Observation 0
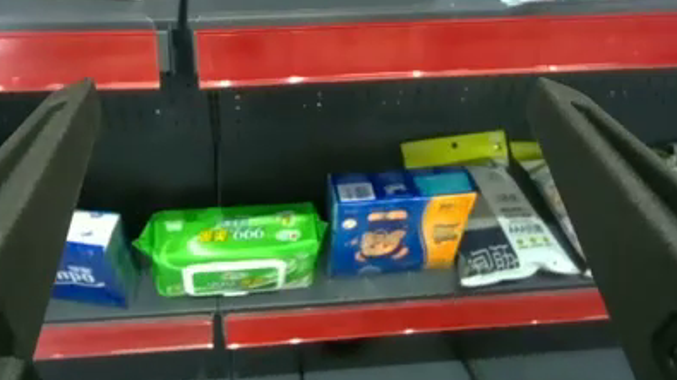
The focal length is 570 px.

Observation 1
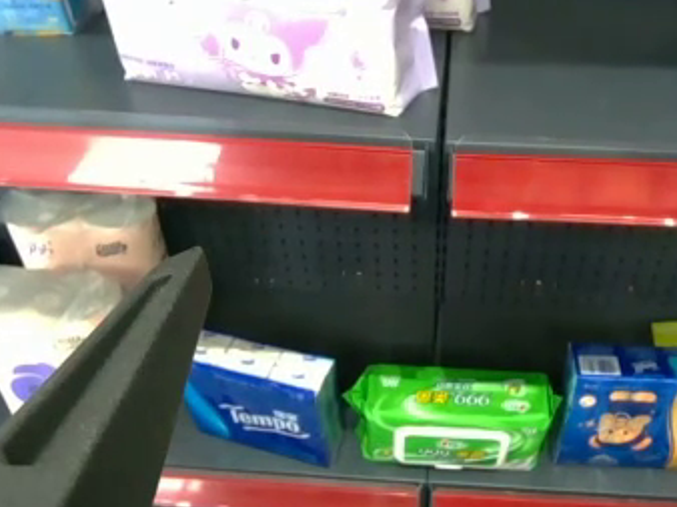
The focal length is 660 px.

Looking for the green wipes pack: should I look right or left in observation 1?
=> right
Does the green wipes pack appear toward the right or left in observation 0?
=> left
